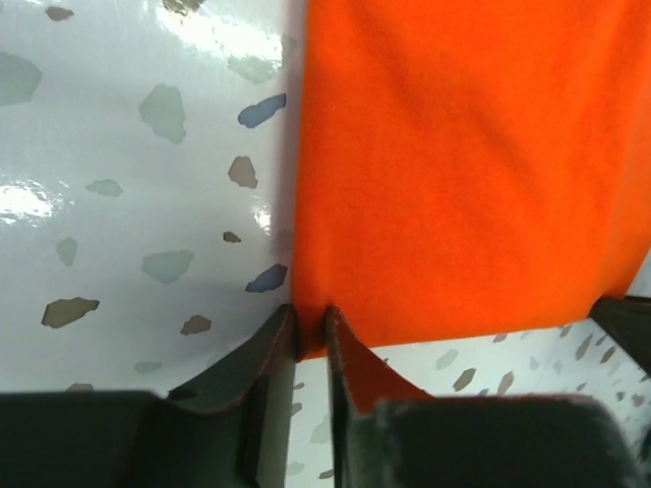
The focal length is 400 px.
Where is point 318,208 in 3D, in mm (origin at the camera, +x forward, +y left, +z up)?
(133, 4, 13)

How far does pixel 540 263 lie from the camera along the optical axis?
0.628ft

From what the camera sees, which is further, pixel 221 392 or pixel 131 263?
pixel 131 263

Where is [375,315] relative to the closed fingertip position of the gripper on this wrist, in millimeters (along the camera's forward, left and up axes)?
(12, -26, -3)

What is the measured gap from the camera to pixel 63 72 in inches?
3.79

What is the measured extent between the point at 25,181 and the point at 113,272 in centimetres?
3.3

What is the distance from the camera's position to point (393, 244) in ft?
0.488

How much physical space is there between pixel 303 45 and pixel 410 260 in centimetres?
8.5

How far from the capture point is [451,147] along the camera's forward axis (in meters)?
0.144

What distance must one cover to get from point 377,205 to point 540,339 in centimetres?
16.4

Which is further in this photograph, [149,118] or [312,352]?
[312,352]

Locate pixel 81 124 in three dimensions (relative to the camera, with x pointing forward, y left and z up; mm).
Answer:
(102, 65, 32)

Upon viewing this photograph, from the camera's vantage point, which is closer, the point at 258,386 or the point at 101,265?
the point at 258,386

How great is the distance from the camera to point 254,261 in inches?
5.42

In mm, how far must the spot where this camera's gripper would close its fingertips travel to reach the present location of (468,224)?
73

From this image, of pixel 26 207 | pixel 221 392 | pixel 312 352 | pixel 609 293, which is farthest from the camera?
pixel 609 293

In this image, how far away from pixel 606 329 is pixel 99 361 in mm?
252

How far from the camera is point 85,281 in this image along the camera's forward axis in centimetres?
11.6

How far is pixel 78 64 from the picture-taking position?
0.097 m

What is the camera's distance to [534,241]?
0.183m

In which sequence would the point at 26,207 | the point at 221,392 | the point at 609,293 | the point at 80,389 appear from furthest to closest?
the point at 609,293 → the point at 80,389 → the point at 26,207 → the point at 221,392

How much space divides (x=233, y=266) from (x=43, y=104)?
0.224 ft

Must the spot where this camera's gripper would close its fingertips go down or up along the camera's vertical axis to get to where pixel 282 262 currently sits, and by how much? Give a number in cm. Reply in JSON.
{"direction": "up", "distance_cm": 1.9}

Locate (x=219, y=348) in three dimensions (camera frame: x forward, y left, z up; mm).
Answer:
(144, 41, -37)

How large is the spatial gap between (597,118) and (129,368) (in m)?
0.213

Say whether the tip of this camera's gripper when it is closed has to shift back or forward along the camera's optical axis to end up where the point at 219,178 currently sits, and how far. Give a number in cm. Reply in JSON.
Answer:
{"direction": "back", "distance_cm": 2.6}

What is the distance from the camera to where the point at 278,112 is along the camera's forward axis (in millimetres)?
122
